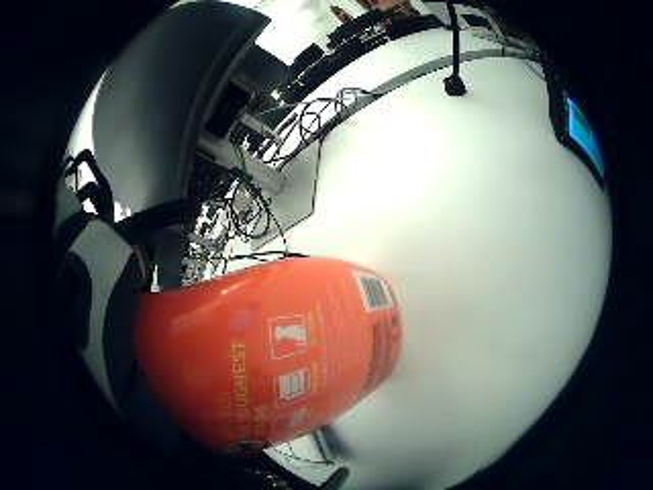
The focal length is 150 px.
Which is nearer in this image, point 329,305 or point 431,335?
point 329,305

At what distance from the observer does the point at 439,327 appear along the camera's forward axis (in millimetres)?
92

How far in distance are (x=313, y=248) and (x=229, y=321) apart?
0.604 feet

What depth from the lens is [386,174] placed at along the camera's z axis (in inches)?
7.39

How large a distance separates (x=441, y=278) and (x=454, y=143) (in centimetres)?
15.4

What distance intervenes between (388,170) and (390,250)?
10.9cm

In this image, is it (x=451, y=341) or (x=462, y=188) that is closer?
(x=451, y=341)

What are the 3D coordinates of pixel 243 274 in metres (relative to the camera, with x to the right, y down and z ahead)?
(-0.044, 0.019, 0.070)

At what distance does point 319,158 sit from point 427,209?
0.257 meters

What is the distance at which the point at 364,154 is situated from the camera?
23.0cm

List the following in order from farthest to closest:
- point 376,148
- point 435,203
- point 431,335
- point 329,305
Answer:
1. point 376,148
2. point 435,203
3. point 431,335
4. point 329,305

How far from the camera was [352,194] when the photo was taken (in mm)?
218

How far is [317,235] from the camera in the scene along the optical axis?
0.237 m

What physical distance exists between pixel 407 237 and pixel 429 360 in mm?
112

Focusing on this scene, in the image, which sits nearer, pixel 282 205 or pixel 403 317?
pixel 403 317

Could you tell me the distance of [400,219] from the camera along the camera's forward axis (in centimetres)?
15.4

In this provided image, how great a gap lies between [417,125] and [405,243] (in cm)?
18.1

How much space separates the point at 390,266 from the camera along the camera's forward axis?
144 mm

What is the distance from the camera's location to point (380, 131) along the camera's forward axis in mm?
223

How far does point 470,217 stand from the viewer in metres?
0.104

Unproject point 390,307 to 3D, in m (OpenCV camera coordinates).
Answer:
(0.041, 0.049, 0.096)

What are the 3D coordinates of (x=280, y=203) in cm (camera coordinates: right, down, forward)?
(-11.5, -7.5, 33.5)

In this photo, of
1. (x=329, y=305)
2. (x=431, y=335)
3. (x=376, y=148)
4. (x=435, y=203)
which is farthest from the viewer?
(x=376, y=148)
